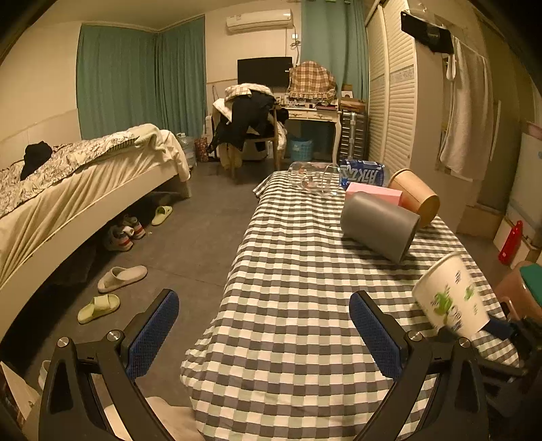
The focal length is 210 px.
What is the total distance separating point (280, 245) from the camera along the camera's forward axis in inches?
11.07

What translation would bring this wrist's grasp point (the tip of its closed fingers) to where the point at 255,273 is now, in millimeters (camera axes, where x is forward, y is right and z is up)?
(108, -9, -13)

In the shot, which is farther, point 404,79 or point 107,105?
point 107,105

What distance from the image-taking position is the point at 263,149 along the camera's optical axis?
2.327 m

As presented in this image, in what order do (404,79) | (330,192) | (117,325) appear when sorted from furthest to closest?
1. (404,79)
2. (117,325)
3. (330,192)

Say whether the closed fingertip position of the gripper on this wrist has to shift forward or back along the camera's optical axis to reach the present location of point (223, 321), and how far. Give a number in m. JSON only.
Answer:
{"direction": "forward", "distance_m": 0.053}

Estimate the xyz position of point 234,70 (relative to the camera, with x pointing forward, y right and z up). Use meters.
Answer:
(2.231, -0.404, 2.233)

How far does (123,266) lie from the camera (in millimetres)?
963

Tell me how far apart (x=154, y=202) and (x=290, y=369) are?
1.685 metres

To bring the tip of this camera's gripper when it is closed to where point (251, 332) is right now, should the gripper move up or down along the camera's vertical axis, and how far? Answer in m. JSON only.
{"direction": "down", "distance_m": 0.055}

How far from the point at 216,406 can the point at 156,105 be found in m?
3.843

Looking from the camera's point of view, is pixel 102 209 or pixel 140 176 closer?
pixel 102 209

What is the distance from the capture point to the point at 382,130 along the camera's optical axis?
1.620 m

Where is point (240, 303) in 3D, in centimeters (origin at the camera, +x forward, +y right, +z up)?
(20.1, -2.3, -7.2)

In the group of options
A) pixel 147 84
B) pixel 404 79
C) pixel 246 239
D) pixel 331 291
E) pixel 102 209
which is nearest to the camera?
pixel 331 291

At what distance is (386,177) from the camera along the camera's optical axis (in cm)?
40.5

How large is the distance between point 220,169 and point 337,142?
1381mm

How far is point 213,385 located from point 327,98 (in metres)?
2.669

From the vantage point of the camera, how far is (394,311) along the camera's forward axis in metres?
0.179

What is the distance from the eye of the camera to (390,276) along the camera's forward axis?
0.221 m

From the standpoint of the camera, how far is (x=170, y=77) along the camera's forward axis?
2.478m

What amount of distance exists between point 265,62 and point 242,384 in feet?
9.851

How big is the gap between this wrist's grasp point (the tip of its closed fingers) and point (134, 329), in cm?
8.2

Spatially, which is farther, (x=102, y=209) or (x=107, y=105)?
(x=107, y=105)

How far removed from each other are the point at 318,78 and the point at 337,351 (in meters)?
2.747

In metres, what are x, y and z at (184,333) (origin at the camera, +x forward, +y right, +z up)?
(0.667, -0.293, -0.375)

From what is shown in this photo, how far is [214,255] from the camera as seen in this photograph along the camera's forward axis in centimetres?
105.3
